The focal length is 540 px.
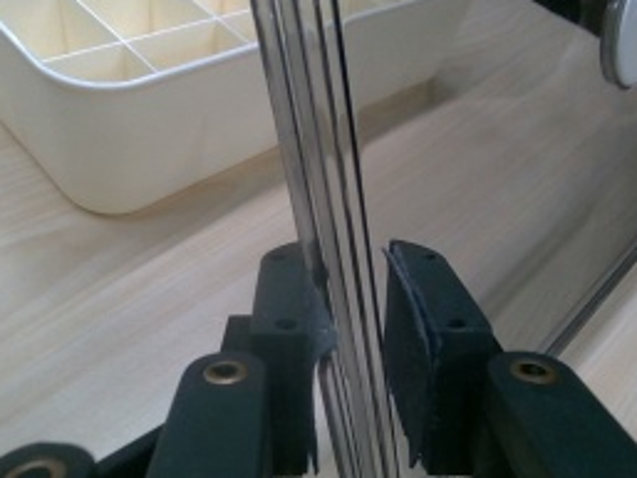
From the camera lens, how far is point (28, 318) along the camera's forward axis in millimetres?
208

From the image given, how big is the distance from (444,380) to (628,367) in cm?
23.2

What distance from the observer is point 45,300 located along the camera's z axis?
0.703 ft

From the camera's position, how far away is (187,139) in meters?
0.238

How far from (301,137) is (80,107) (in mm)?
147

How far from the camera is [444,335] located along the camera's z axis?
7.7cm

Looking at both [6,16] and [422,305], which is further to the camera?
[6,16]

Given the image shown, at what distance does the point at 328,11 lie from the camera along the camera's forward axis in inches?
2.99

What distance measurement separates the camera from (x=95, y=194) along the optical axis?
9.21 inches

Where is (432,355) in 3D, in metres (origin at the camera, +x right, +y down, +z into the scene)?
(0.016, 0.017, 0.077)

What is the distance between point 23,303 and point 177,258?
0.215 feet

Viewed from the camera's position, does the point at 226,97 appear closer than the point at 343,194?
No

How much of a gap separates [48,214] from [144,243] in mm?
47

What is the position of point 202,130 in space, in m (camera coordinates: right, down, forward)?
(-0.052, -0.049, 0.241)

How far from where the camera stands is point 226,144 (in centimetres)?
26.5

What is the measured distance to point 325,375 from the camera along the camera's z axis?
94 mm

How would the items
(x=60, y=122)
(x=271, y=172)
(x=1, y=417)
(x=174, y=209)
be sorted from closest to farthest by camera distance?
1. (x=1, y=417)
2. (x=60, y=122)
3. (x=174, y=209)
4. (x=271, y=172)

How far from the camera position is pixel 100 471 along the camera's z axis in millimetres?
60

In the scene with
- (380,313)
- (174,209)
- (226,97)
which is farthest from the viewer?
(174,209)

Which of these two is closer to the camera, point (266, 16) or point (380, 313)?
point (266, 16)

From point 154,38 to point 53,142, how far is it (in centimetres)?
8.2

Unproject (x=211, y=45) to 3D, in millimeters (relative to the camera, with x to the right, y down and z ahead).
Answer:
(-59, -107, 297)

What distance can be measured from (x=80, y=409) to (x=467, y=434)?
158 mm
